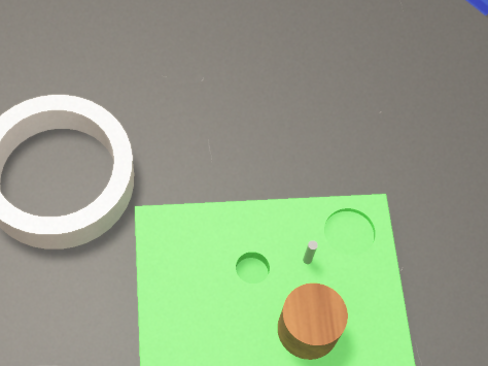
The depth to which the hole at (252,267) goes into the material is 10mm.
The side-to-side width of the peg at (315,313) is 35mm.
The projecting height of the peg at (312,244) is 24mm.
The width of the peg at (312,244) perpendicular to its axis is 6mm.
